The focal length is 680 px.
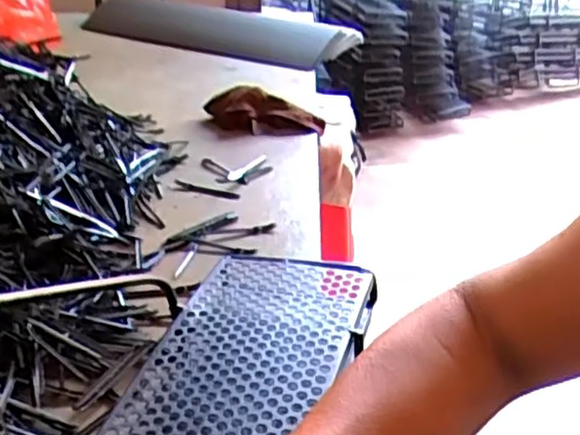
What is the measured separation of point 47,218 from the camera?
0.728 meters

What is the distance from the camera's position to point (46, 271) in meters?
0.690

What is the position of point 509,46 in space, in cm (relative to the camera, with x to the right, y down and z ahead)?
(85.0, -66.5, 267.0)

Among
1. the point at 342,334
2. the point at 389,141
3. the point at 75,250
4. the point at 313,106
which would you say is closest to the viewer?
the point at 342,334

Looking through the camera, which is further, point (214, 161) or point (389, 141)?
point (389, 141)

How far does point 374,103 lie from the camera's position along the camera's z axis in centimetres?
210.5

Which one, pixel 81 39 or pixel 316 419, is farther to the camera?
pixel 81 39

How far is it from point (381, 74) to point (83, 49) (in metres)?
1.016

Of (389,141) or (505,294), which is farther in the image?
(389,141)

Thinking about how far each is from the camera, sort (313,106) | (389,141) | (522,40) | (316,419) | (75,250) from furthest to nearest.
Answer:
(522,40) > (389,141) > (313,106) > (75,250) > (316,419)

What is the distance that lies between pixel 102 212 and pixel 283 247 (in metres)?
0.215

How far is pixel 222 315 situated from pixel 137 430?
12.8 cm

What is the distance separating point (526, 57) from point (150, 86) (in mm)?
1987

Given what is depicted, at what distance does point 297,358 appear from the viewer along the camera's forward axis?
1.667ft

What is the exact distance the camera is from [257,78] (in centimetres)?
122.3

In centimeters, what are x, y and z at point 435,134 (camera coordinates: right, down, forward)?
(47.6, -27.1, 225.1)

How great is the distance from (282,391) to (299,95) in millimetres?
872

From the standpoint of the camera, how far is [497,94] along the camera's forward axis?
2.496 m

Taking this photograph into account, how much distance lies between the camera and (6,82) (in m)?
0.787

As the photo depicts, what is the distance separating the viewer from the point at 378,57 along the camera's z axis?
6.657ft

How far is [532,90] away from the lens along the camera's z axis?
8.570 ft

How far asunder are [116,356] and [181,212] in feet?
0.841

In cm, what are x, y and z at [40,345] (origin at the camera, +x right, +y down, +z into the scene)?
(-21.9, 11.3, 59.3)
